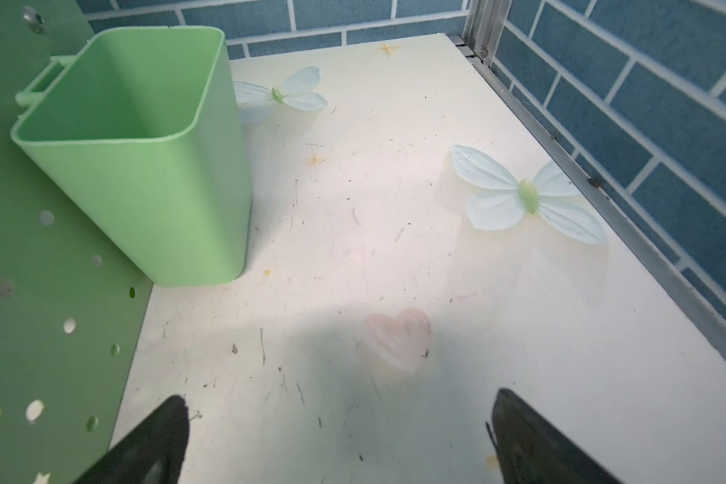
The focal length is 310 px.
Operator: Looking at the gripper, is the green cup at (136, 172) off to its left or its right? Format: JSON
Robot: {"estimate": "left"}
Operator: Along the approach direction, how far is the green cup at (136, 172) past the fingertips? Use cm. Format: JSON
Robot: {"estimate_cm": 5.0}
Operator: Quick one: in the hand's frame, is the green cup at (136, 172) up or down from the tool line, and how far? Use cm. Format: JSON Use signs: + is down.
Robot: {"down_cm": -5.4}
